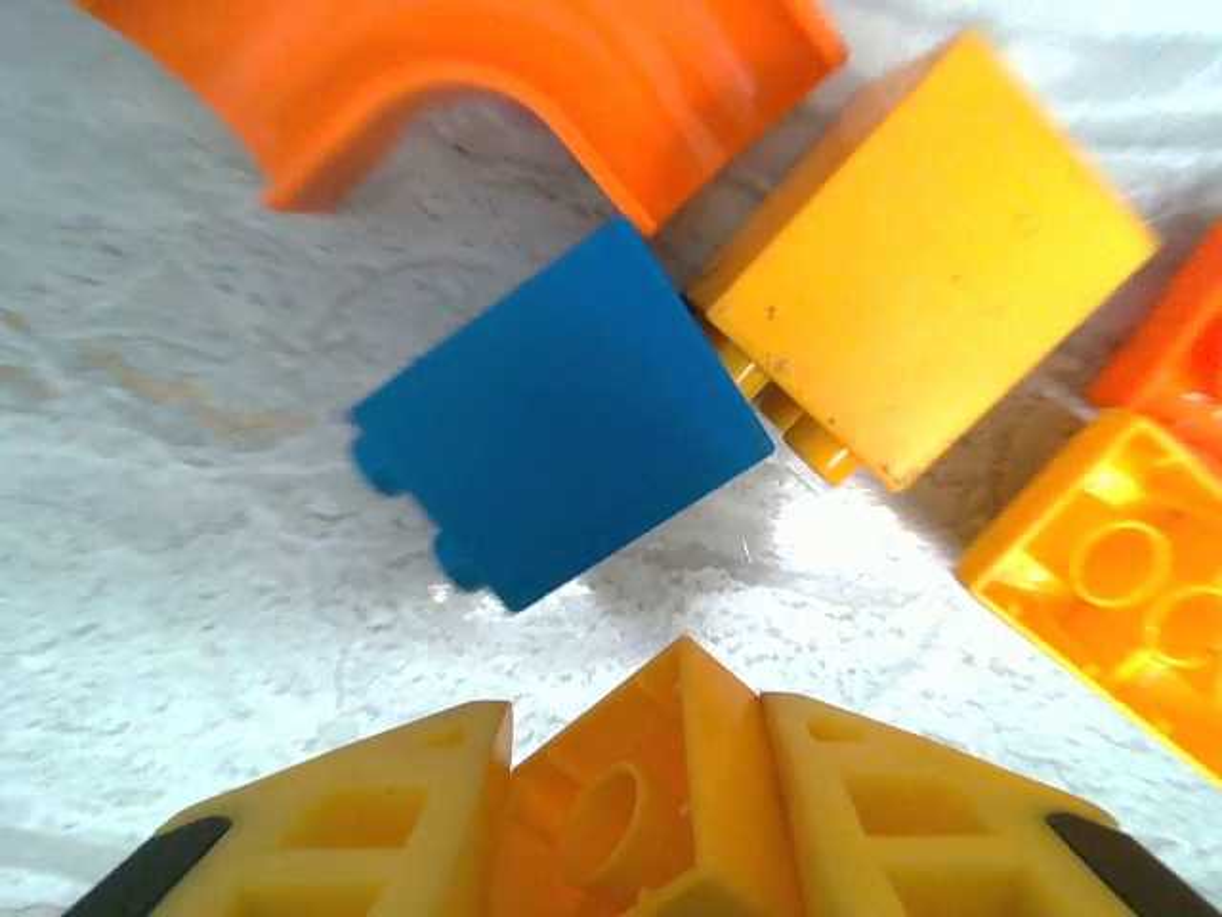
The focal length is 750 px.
**What's the actual width across the blue brick at (x=562, y=409), in cm? Round it.**
around 4cm

**Tell me the distance between the blue brick at (x=562, y=409) and the yellow brick at (x=919, y=258). I need it in cm. Round it.**
around 4cm

**What's the distance from my viewpoint to the blue brick at (x=562, y=409), in cm? Round it.**
around 8cm

**How far is it from the orange arch at (x=518, y=77) over to the yellow-orange brick at (x=638, y=803), in cm? Round it.**
around 8cm

